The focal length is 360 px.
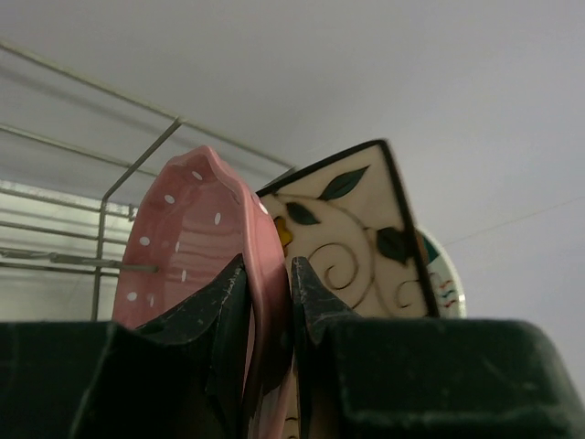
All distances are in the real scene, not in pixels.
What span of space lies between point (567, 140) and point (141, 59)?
41.4 cm

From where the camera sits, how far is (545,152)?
1.279 feet

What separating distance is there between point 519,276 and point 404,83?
1.621 ft

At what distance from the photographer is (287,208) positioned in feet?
0.856

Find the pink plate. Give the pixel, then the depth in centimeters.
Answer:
(193,238), 22.4 centimeters

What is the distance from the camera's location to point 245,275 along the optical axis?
0.119 meters

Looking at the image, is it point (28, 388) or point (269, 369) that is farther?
point (269, 369)

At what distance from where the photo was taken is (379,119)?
29.1cm

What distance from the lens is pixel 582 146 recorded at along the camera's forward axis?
391 millimetres

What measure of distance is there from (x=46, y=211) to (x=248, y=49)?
21.2 cm

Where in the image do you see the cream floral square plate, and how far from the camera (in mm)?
[356, 230], 223 mm

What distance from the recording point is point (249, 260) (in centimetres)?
12.8

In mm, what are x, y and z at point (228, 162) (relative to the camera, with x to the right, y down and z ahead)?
(-50, -53, 317)

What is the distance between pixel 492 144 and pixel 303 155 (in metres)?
0.194

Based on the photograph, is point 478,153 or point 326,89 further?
point 478,153

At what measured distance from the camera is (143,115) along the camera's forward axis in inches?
9.81

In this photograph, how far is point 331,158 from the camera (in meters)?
0.244

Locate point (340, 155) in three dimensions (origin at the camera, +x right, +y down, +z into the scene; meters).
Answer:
(0.037, -0.045, 0.240)

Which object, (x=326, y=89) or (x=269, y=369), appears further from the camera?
(x=326, y=89)
